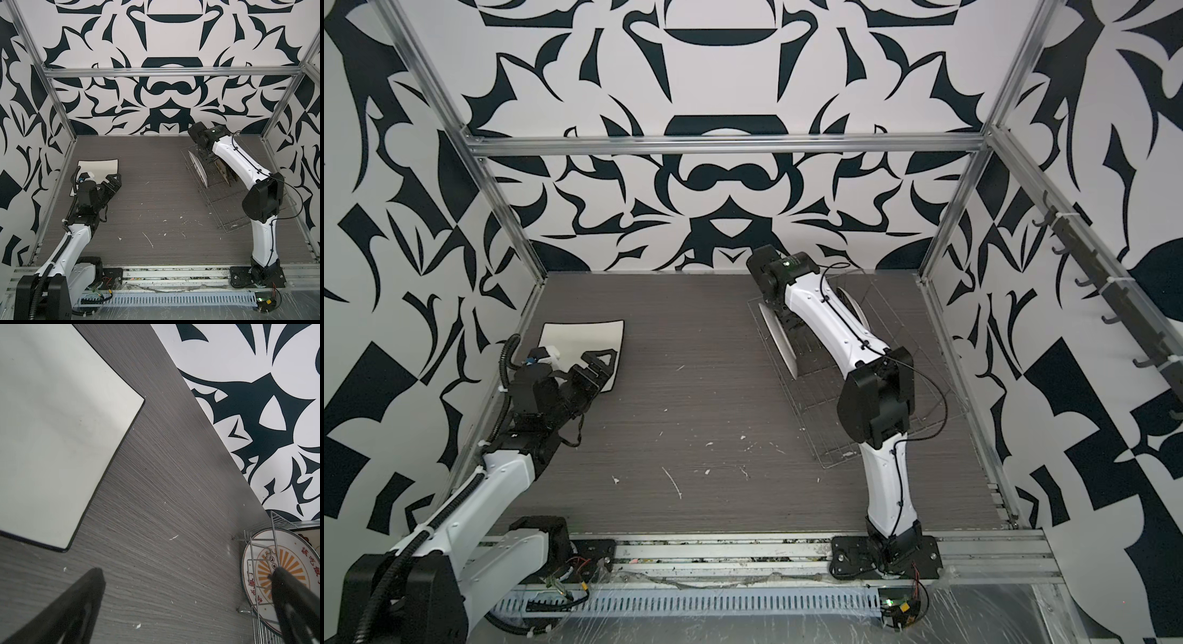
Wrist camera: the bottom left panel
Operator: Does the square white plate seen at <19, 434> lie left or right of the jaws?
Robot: Should be left.
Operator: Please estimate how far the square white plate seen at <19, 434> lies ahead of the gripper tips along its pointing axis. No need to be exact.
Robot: Close to 10cm.
